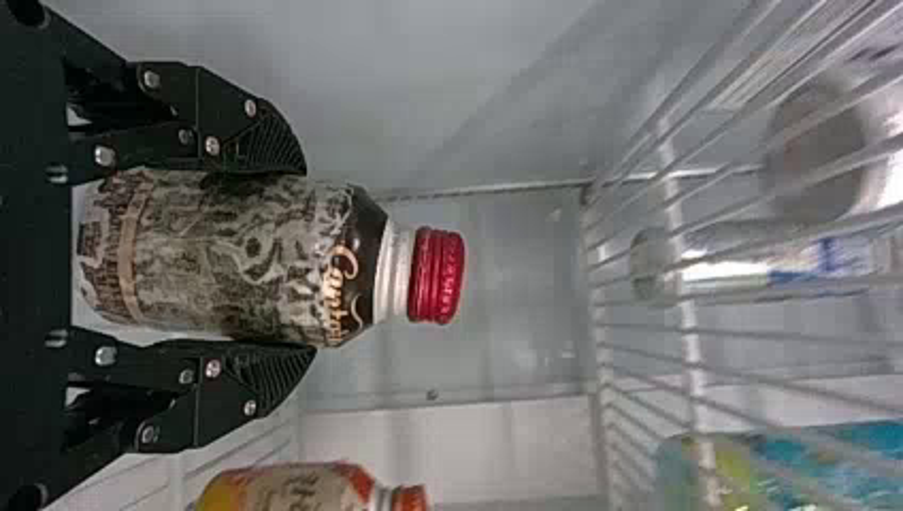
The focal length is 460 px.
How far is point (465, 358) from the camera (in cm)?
43.0
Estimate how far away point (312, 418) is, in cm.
41.7
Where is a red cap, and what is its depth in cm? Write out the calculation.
Pixel: (437, 265)
Edges: (413, 273), (461, 279)
Size in pixels = sqrt((461 - 413)^2 + (279 - 273)^2) = 48 px
True size ≈ 1.6 cm
Distance = focal length * true size / size in pixels = 460 * 1.6 / 48 = 15.3 cm
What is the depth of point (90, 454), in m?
0.09
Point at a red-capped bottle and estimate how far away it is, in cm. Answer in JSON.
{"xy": [267, 256], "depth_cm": 13.3}
